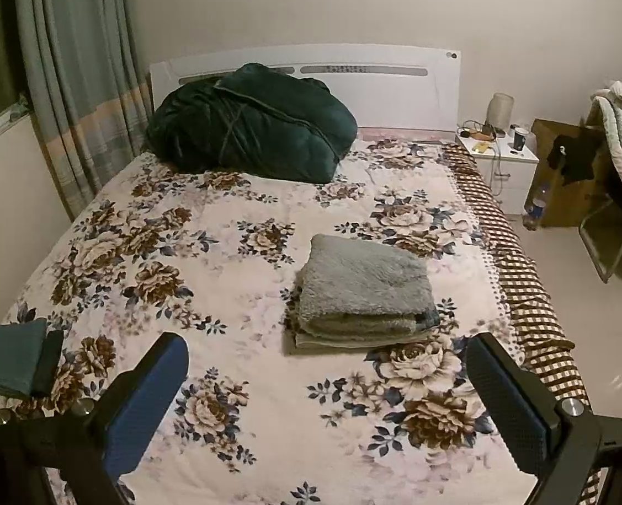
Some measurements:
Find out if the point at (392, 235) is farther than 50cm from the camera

Yes

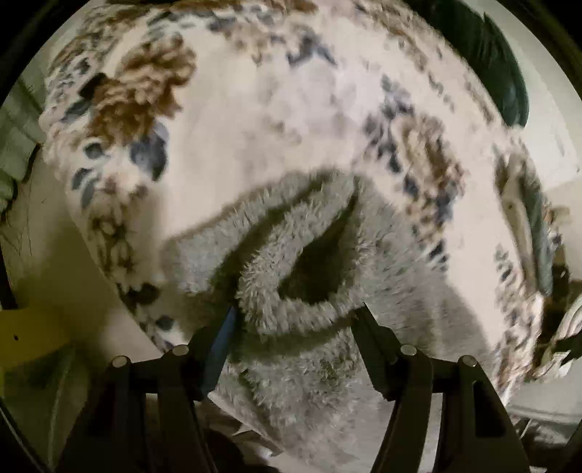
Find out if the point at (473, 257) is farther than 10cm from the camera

Yes

